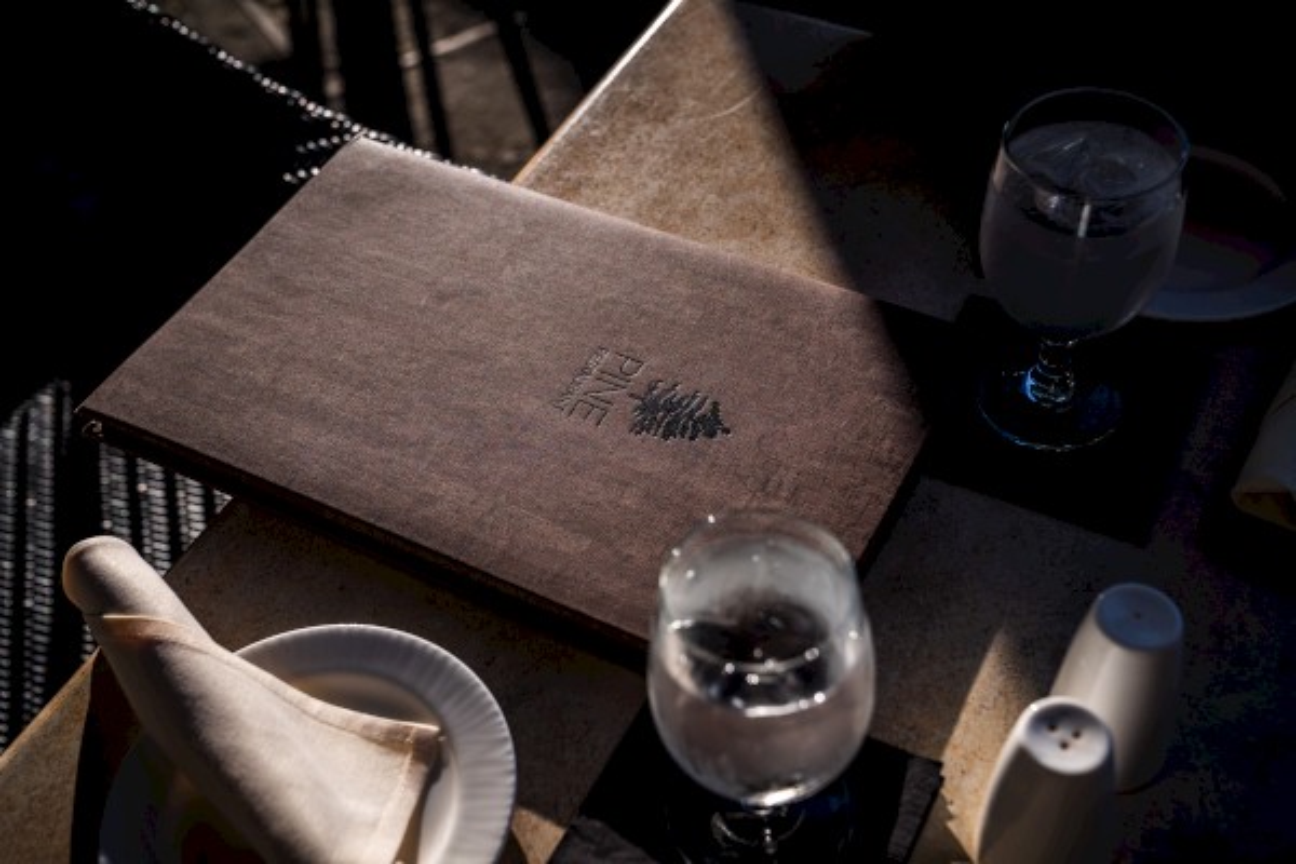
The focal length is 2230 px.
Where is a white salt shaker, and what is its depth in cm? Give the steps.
Position in the image: (1128, 675)
Edges: (1124, 584), (1135, 787)
Size in the image = sqrt((1135 - 1124)**2 + (787 - 584)**2) = 203 px
True size ~ 7.2 cm
Depth = focal length * true size / size in the image = 2230 * 7.2 / 203 = 79.1 cm
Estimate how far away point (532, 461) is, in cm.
89.9
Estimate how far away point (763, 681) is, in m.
0.716
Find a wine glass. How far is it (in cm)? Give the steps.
Position in the image: (1078, 247)
Edges: (1040, 446), (1109, 91)
Size in the image = sqrt((1109 - 1040)**2 + (446 - 91)**2) = 362 px
True size ~ 14.3 cm
Depth = focal length * true size / size in the image = 2230 * 14.3 / 362 = 88.1 cm
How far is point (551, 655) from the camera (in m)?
0.879
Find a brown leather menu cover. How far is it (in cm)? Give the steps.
Position in the image: (513, 385)
Edges: (143, 346), (921, 430)
Size in the image = sqrt((921 - 143)**2 + (430 - 346)**2) = 783 px
True size ~ 32.6 cm
Depth = focal length * true size / size in the image = 2230 * 32.6 / 783 = 92.8 cm
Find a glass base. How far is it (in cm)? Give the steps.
Position in the image: (1044, 417)
Edges: (979, 405), (1117, 422)
Size in the image = sqrt((1117 - 979)**2 + (422 - 405)**2) = 139 px
True size ~ 5.8 cm
Depth = focal length * true size / size in the image = 2230 * 5.8 / 139 = 93.1 cm
